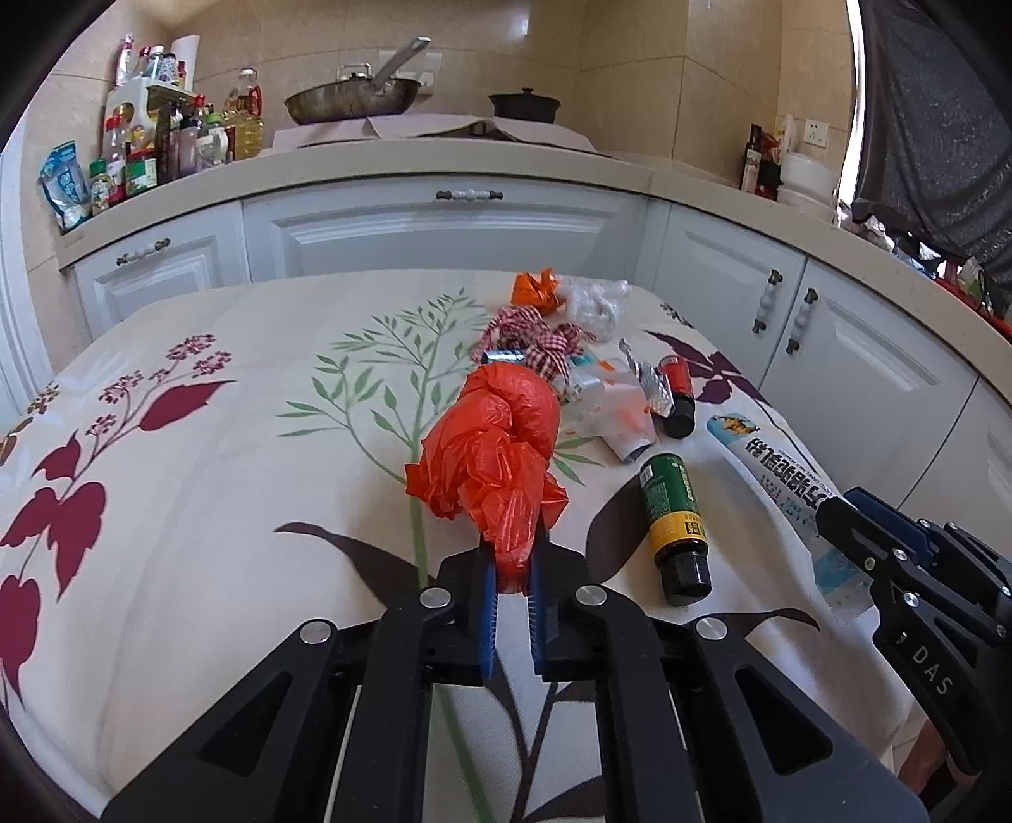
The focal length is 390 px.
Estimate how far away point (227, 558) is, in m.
0.125
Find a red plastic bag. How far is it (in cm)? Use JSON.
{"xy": [486, 455], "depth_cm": 11.8}
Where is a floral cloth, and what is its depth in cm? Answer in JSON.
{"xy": [202, 490], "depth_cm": 15.0}
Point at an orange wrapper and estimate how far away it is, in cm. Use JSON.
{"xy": [536, 292], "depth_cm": 32.5}
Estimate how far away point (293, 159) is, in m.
0.418
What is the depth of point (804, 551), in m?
0.153
